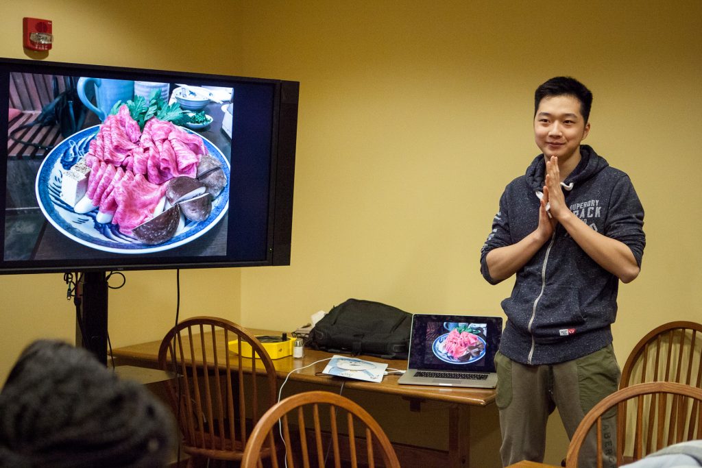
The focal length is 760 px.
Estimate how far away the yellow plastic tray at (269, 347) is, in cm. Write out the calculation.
Opposite edges: (228, 350), (293, 347)
Actual span ≈ 27.3 cm
Span in pixels = sqrt((293 - 228)^2 + (350 - 347)^2) = 65 px
Distance = focal length * actual span / span in pixels = 760 * 27.3 / 65 = 319.2 cm
